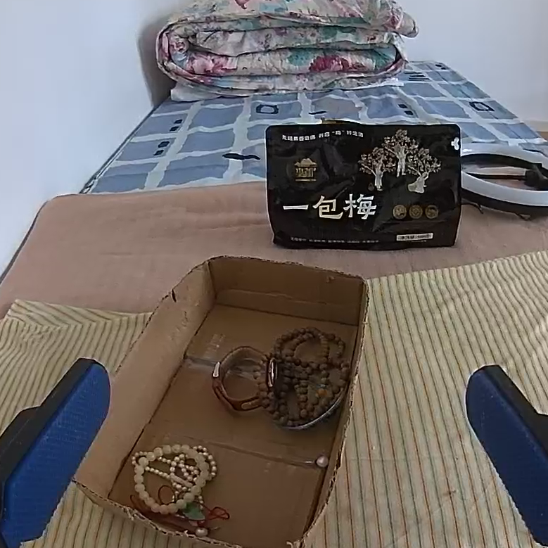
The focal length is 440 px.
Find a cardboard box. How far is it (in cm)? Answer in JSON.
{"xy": [170, 316], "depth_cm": 38.3}
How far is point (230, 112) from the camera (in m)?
1.073
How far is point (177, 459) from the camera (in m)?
0.296
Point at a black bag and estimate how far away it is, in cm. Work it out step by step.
Location: (364, 186)
Edges: (266, 185), (461, 185)
Span in pixels = 461 - 266 = 195 px
Real span ≈ 23.5 cm
Depth = focal length · real span / span in pixels = 440 · 23.5 / 195 = 53.0 cm
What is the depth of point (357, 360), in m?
0.310
